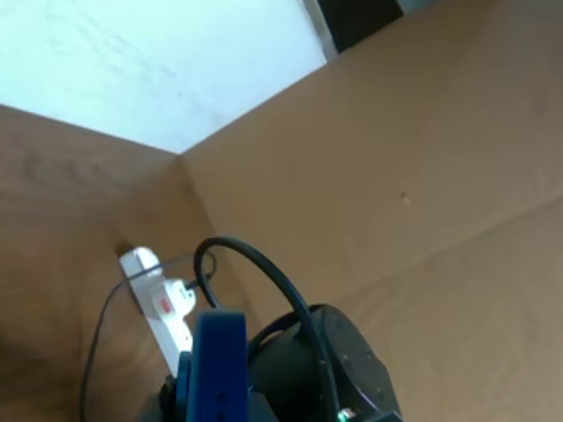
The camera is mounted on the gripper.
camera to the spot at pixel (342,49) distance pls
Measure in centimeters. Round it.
105 centimeters.
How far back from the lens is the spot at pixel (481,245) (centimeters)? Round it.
Depth: 98 centimeters.
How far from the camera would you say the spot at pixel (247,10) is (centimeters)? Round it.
Depth: 73 centimeters.
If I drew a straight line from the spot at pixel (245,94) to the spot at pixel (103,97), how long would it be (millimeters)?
Looks like 337 millimeters.
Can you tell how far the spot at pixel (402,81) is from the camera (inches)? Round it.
About 40 inches from the camera.
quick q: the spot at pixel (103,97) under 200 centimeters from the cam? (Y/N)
Y
